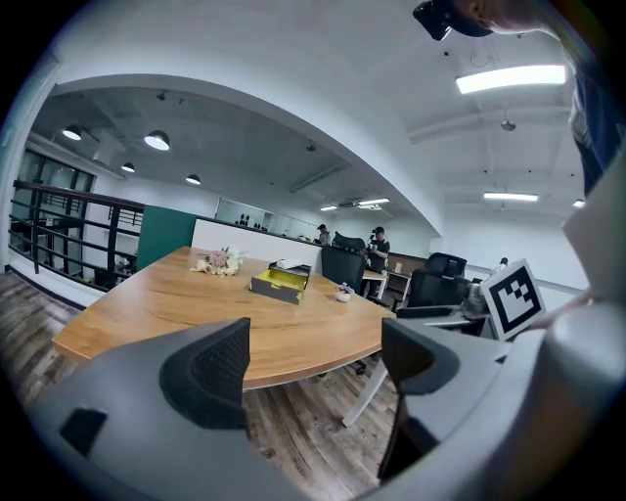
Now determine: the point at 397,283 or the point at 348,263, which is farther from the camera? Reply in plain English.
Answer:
I'd go with the point at 397,283.
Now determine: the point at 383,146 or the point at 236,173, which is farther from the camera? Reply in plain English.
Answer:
I'd go with the point at 236,173.
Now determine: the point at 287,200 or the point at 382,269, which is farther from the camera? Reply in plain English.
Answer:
I'd go with the point at 287,200.
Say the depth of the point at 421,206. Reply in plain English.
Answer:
About 2.57 m from the camera.
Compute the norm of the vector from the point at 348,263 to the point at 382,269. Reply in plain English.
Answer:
1.38 m or so.
